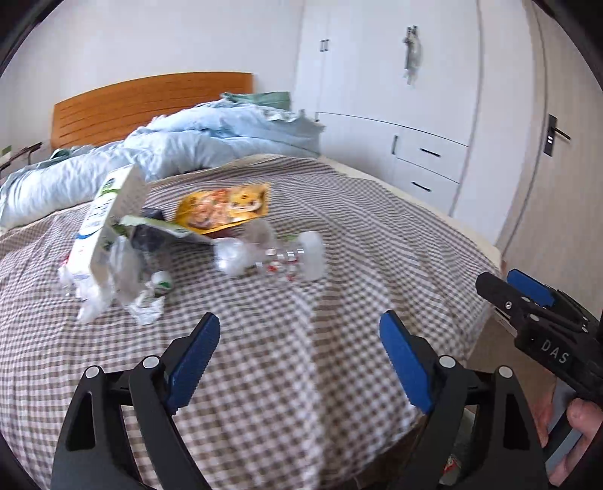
the rumpled light blue duvet at (181, 150) depth value - 0.584 meters
the wooden headboard at (151, 101) depth from viewpoint - 1.217 meters
camera proximity the checked bedspread at (286, 362) vs the spot at (413, 220) - the checked bedspread at (286, 362)
3D distance between the checked bedspread at (286, 362) and the wooden headboard at (151, 101) - 1.962 meters
the orange snack pouch at (226, 205) depth - 0.345 meters
